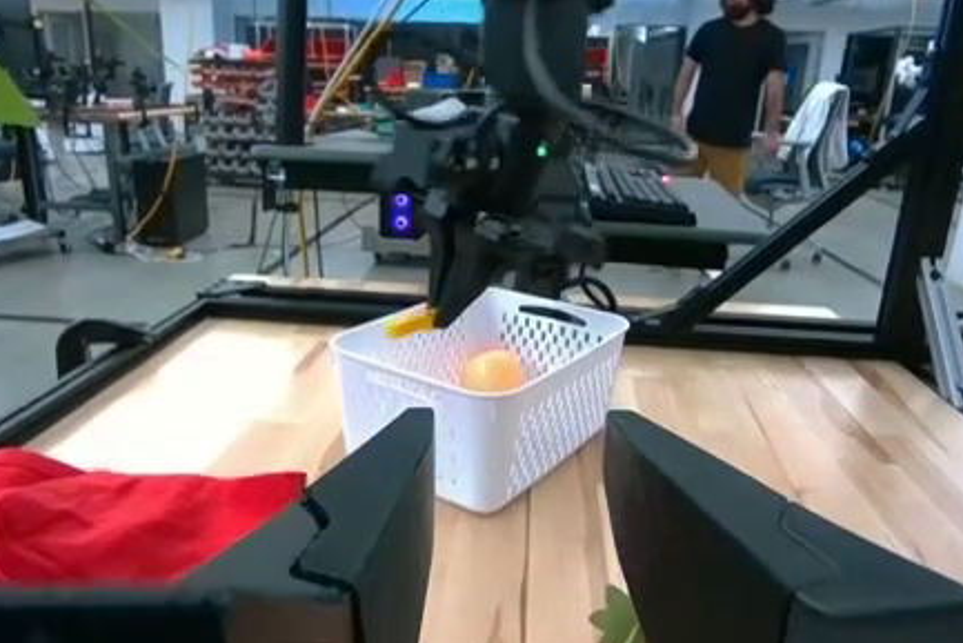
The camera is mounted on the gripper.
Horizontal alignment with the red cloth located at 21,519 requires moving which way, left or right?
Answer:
left
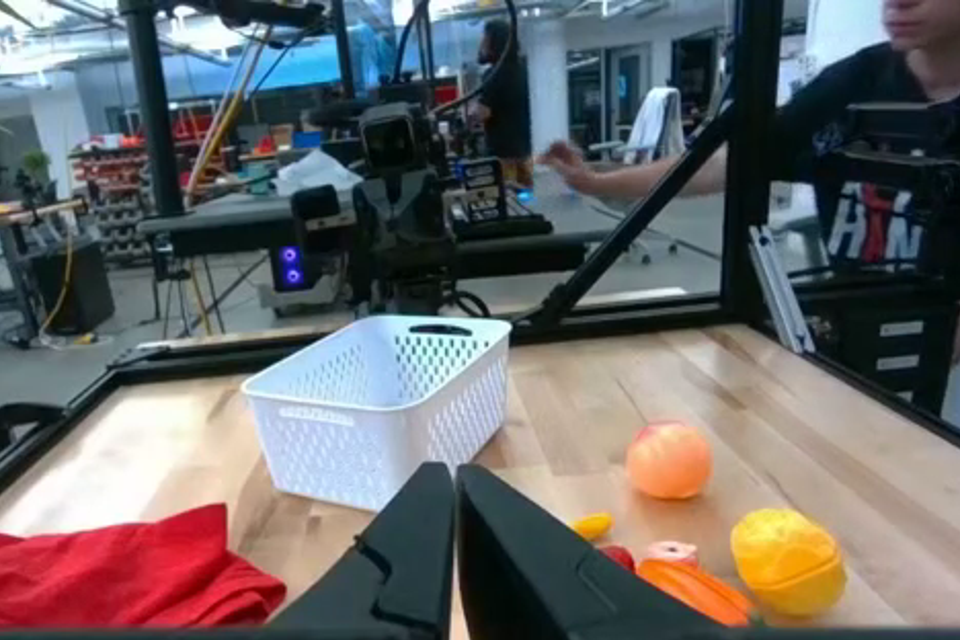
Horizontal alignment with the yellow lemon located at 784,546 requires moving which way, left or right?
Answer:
right
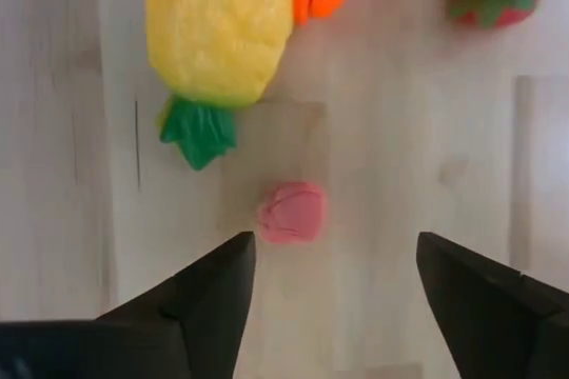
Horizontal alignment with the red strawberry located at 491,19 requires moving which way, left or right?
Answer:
right
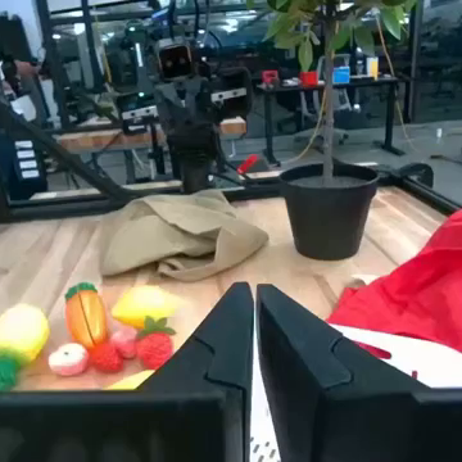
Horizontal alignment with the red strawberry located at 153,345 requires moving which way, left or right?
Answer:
left
